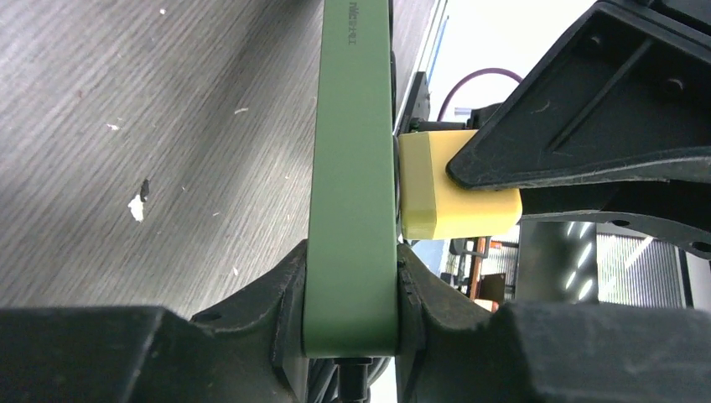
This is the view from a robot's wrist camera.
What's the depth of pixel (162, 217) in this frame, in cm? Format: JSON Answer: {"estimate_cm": 13.3}
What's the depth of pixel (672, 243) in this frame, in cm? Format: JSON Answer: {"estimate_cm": 16.0}
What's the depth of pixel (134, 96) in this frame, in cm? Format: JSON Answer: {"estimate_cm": 11.8}
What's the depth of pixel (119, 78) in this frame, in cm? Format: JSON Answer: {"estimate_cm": 11.3}
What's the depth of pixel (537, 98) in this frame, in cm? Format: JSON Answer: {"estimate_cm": 13.3}
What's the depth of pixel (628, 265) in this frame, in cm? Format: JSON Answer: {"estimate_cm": 347.1}
